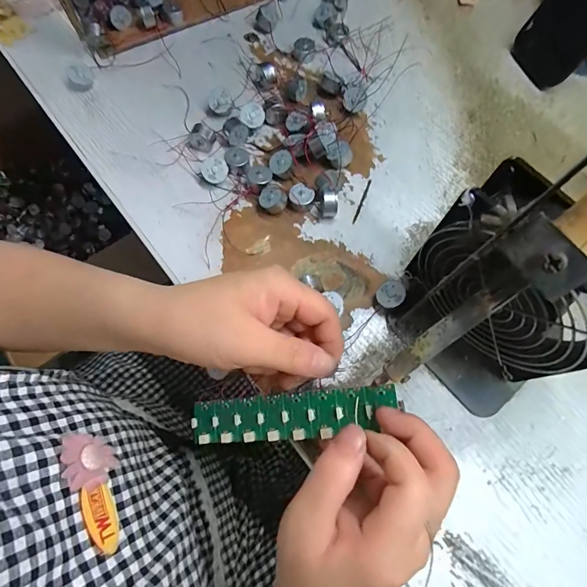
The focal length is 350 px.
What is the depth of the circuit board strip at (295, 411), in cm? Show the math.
Edges: (191, 419), (397, 407)
Physical size ≈ 14.3 cm
Size in pixels = sqrt((397 - 191)^2 + (419 - 407)^2) = 206 px
Depth = focal length * physical size / size in pixels = 350 * 14.3 / 206 = 24.3 cm
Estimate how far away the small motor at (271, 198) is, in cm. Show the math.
Edges: (272, 184), (272, 215)
Physical size ≈ 2.8 cm
Size in pixels = 215 - 184 = 31 px
Depth = focal length * physical size / size in pixels = 350 * 2.8 / 31 = 31.6 cm
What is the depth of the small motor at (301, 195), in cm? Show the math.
Edges: (301, 182), (301, 211)
Physical size ≈ 2.7 cm
Size in pixels = 211 - 182 = 29 px
Depth = focal length * physical size / size in pixels = 350 * 2.7 / 29 = 32.6 cm
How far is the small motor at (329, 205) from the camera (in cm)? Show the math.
Edges: (329, 191), (329, 219)
Physical size ≈ 2.5 cm
Size in pixels = 219 - 191 = 28 px
Depth = focal length * physical size / size in pixels = 350 * 2.5 / 28 = 31.2 cm
